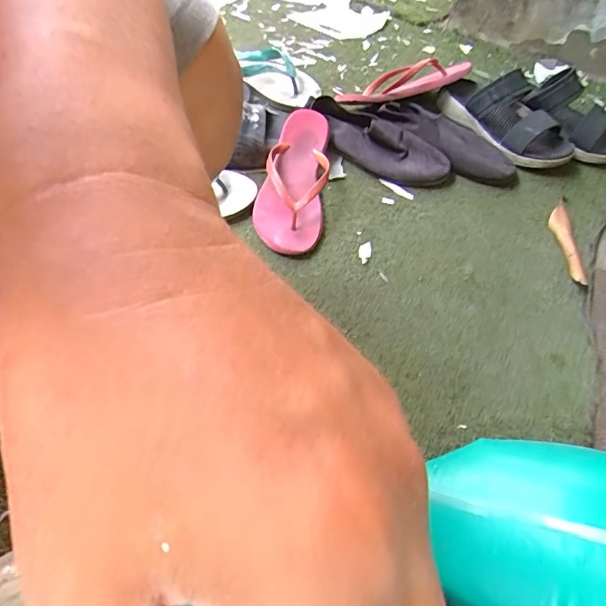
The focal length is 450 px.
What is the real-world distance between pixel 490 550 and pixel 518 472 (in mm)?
85

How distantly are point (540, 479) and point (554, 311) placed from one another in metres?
0.257

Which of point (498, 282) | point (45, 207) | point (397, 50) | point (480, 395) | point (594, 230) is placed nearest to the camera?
point (45, 207)

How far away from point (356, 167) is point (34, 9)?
629mm

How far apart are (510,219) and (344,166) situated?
265mm

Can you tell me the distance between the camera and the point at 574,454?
0.414 metres

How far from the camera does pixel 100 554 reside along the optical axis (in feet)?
0.246

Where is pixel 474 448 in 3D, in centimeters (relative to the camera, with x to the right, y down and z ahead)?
(17.0, 14.4, 44.4)

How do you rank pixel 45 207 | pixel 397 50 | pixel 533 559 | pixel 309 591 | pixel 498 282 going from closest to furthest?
pixel 309 591 < pixel 45 207 < pixel 533 559 < pixel 498 282 < pixel 397 50

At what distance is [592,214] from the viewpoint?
2.259 feet

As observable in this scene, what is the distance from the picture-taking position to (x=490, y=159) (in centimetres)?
70.7

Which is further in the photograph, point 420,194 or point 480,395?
point 420,194

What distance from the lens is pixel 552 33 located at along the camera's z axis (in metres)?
0.882

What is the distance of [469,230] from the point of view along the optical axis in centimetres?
64.2

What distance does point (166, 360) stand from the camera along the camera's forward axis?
7.4 cm

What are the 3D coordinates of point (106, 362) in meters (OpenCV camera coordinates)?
(-0.033, 0.010, 0.075)

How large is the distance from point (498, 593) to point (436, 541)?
5.6 cm

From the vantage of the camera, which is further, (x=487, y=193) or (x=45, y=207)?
(x=487, y=193)

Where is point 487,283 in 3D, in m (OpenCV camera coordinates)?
(0.247, -0.026, 0.598)

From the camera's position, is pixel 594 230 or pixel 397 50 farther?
pixel 397 50

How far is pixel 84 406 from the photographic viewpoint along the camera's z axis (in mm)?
74

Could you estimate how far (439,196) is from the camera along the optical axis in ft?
2.203

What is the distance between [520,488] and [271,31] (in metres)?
0.988
